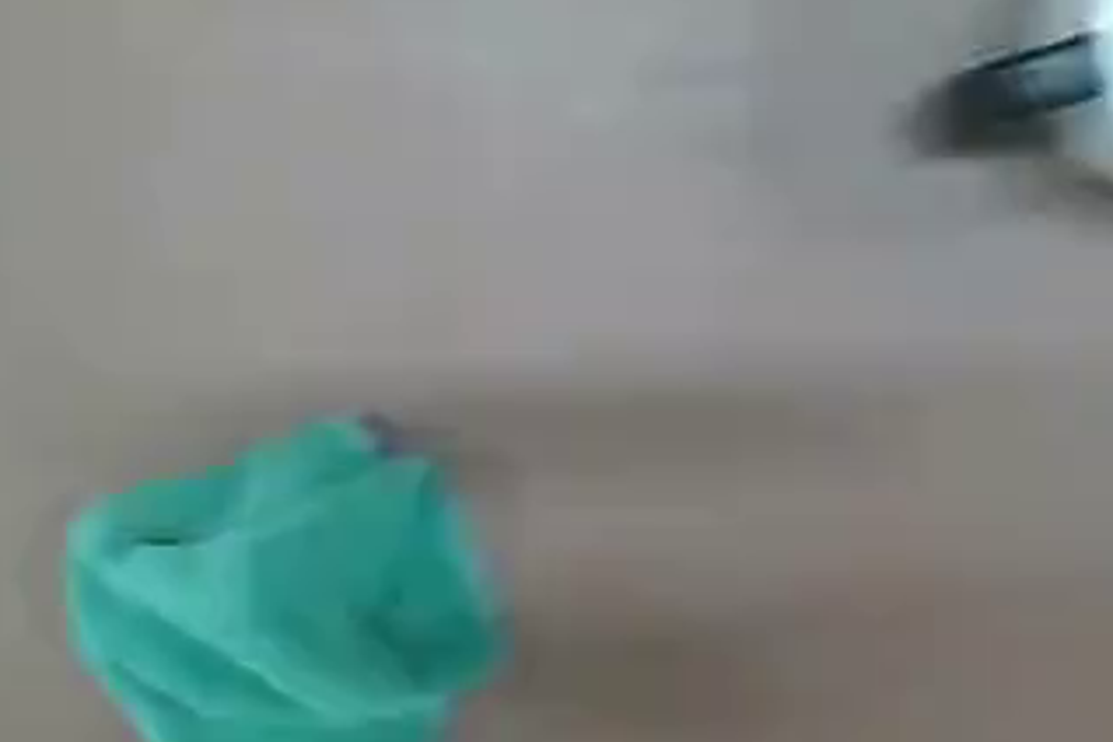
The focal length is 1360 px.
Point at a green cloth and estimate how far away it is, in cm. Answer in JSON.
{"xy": [285, 617], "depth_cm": 41.7}
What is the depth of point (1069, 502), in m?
0.437
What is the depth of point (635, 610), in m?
0.449
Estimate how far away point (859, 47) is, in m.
0.408
